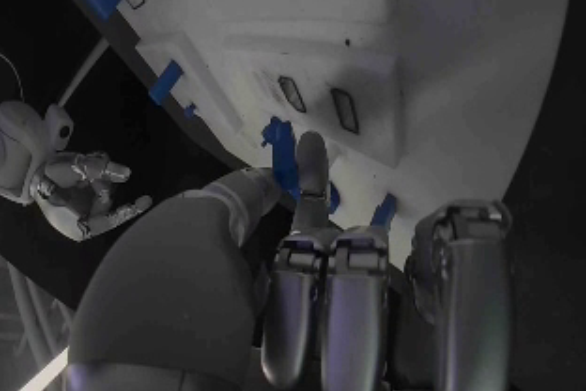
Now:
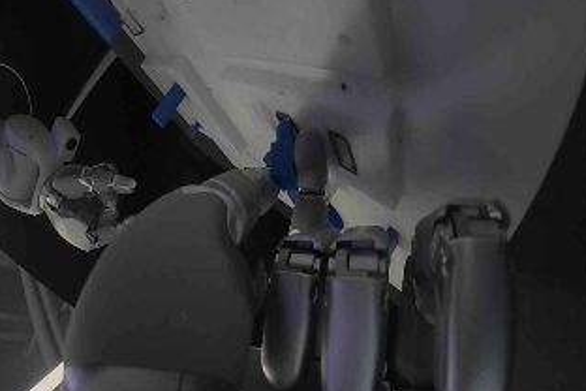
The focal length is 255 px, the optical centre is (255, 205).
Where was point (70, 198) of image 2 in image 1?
[62, 186]
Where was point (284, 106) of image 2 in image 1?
[287, 68]
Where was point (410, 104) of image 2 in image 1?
[412, 54]
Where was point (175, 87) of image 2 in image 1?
[172, 65]
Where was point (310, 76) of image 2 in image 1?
[315, 34]
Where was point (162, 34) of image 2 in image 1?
[161, 10]
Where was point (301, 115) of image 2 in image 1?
[304, 76]
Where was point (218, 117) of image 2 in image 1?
[215, 94]
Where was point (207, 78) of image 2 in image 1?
[206, 53]
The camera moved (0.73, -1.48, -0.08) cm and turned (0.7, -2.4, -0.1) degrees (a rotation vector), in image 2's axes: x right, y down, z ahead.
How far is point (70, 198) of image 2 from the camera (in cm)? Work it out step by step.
Match in image 1: (62, 186)
Lens distortion: too large to triangulate
Estimated depth ~ 33.5 cm
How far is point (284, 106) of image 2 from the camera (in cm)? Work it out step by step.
Match in image 1: (287, 68)
Lens distortion: too large to triangulate
Estimated depth ~ 12.3 cm
